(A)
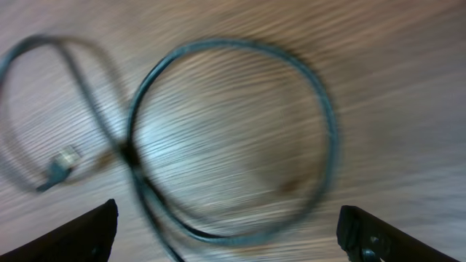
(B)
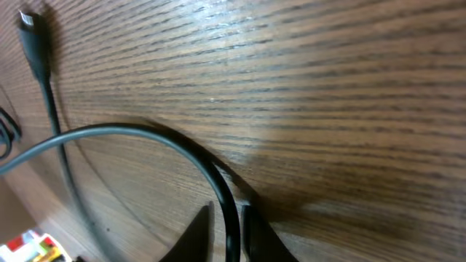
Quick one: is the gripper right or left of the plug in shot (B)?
right

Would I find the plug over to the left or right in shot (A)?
left

